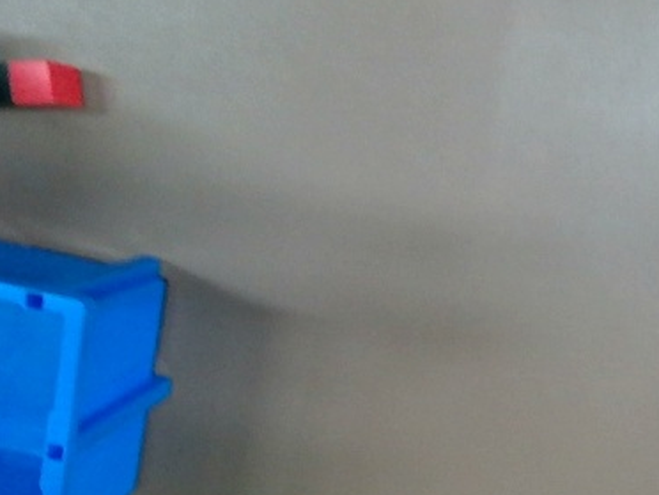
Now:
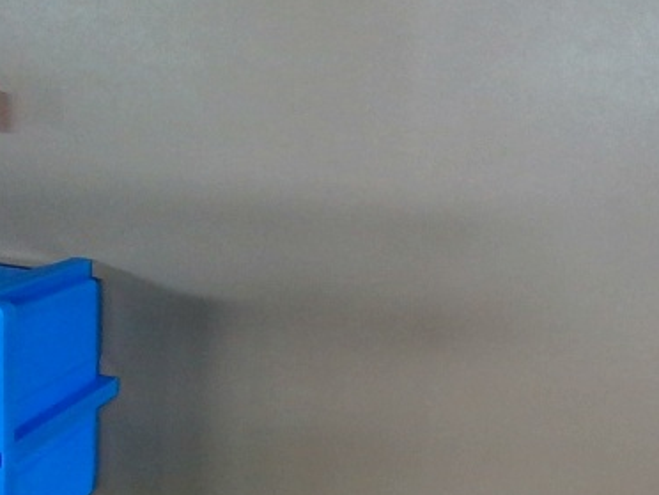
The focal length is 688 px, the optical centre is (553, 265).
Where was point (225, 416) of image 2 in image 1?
[272, 426]
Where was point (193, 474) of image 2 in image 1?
[233, 482]
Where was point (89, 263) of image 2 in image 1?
[158, 262]
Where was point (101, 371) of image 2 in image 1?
[157, 371]
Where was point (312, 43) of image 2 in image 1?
[402, 66]
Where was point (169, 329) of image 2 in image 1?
[227, 334]
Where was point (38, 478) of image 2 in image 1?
[89, 473]
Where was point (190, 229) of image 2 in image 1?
[260, 237]
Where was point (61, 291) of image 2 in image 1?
[132, 289]
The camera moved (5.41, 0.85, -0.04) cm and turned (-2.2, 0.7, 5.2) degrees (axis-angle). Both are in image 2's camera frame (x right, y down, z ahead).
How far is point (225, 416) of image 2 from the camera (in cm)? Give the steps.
Same point in image 1: (272, 426)
Lens distortion: small
Corrected for the turn = (272, 426) rotated by (2.2, -0.7, -5.2) degrees = (279, 424)
Parallax in x = 279 - 225 = 54 px
Pixels from centre = 279 - 553 = -274 px
Depth = (focal length × move right - pixels from centre × move ahead) / parallax = (688 × 5.41 - (-274) × (-0.04)) / 54 = (3722.08 - 10.96) / 54 = 3711.12 / 54 = 68.7 cm
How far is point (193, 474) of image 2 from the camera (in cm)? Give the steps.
Same point in image 1: (233, 482)
Lens distortion: small
Corrected for the turn = (233, 482) rotated by (2.2, -0.7, -5.2) degrees = (246, 483)
Parallax in x = 246 - 193 = 53 px
Pixels from centre = 246 - 553 = -307 px
Depth = (focal length × move right - pixels from centre × move ahead) / parallax = (688 × 5.41 - (-307) × (-0.04)) / 53 = (3722.08 - 12.28) / 53 = 3709.8 / 53 = 70.0 cm
